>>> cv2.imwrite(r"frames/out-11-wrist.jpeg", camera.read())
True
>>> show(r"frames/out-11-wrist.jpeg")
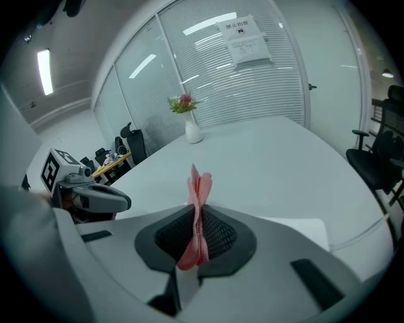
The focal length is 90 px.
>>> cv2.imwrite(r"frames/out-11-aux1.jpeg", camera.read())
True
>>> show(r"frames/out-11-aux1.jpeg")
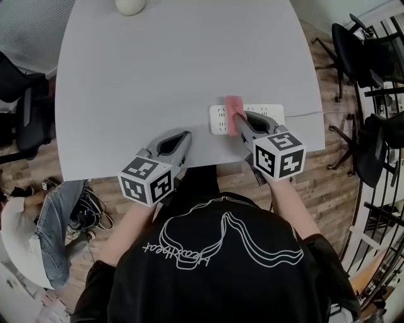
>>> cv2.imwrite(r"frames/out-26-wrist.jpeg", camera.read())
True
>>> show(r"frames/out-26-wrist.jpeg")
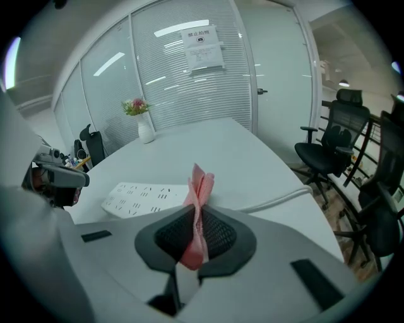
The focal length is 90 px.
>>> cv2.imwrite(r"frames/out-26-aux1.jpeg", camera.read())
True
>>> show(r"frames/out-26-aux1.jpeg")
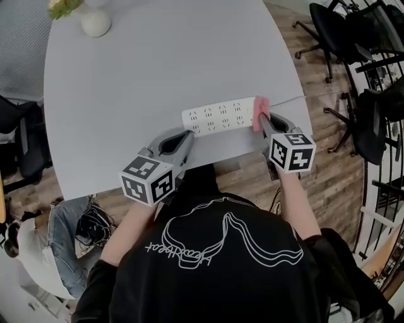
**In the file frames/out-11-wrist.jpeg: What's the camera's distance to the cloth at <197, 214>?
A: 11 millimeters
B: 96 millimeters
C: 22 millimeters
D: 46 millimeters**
B

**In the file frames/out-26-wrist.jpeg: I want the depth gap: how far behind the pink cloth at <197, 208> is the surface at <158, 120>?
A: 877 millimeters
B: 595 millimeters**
A

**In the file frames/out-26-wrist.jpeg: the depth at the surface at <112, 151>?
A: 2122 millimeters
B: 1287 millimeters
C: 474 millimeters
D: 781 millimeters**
B

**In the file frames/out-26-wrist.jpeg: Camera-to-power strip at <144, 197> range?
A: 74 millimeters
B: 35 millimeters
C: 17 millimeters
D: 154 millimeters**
D

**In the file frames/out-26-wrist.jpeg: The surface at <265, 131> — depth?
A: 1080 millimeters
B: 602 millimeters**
A

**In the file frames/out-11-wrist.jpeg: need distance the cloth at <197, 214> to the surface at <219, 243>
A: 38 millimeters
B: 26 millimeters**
A

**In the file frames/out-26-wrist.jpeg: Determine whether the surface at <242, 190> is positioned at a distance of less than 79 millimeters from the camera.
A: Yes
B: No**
B

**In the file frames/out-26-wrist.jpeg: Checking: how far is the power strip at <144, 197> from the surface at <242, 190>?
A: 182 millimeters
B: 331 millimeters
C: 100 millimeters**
A

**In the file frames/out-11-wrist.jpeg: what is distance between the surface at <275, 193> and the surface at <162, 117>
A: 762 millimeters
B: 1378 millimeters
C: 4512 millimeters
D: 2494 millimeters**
B

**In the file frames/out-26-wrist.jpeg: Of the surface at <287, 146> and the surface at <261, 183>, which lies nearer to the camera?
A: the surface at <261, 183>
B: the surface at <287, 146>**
A

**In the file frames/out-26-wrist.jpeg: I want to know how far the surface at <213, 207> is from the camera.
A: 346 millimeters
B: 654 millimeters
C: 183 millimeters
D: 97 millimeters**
D

